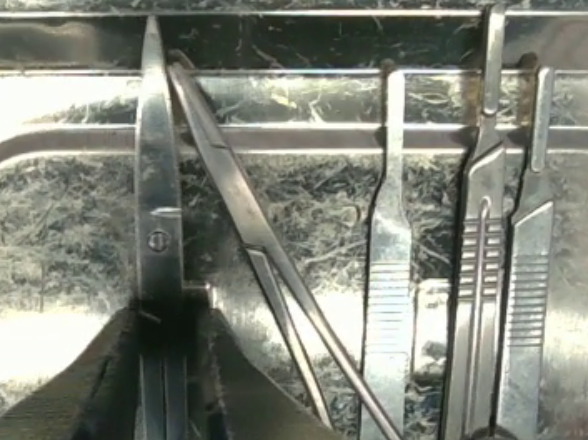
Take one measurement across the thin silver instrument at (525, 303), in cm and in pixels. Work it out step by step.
Actual size ≈ 8.9 cm
Edges: (515, 436), (544, 67)
Apparent size = √((544 − 515)² + (436 − 67)²) = 370 px
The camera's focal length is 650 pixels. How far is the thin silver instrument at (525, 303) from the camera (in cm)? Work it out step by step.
Depth = focal length × actual size ÷ apparent size = 650 × 8.9 ÷ 370 = 15.6 cm
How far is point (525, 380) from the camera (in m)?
0.156
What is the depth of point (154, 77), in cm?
14.1
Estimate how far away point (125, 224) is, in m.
0.148
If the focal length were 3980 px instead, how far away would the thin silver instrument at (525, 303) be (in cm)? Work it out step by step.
Depth = focal length × actual size ÷ apparent size = 3980 × 8.9 ÷ 370 = 95.7 cm
